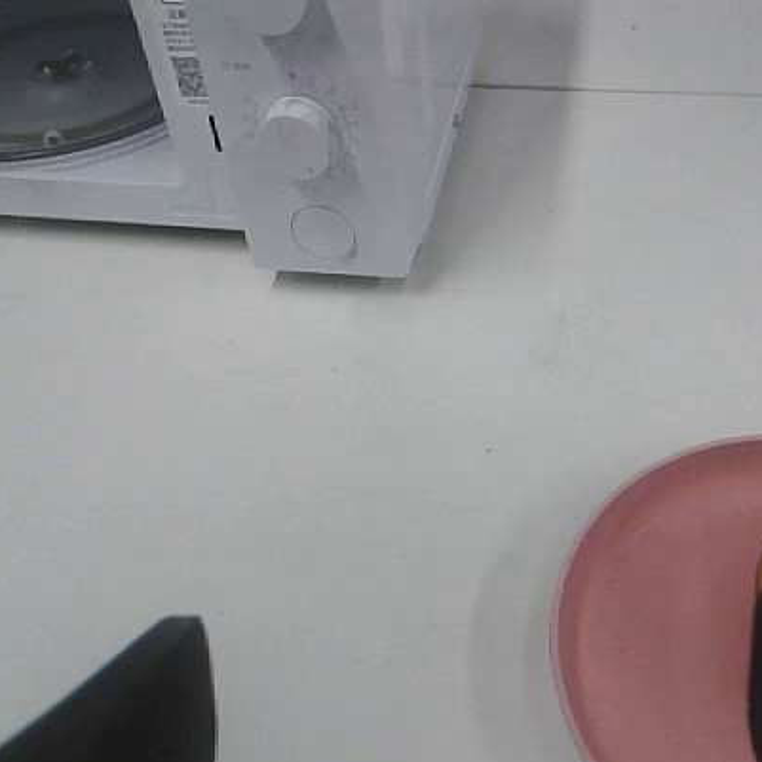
### Of the two, the larger power knob at [301, 141] and the pink plate, which one is farther back?
the larger power knob

### What's the minimum gripper opening that fits around the larger power knob at [301, 141]? A rough figure will do.
4 cm

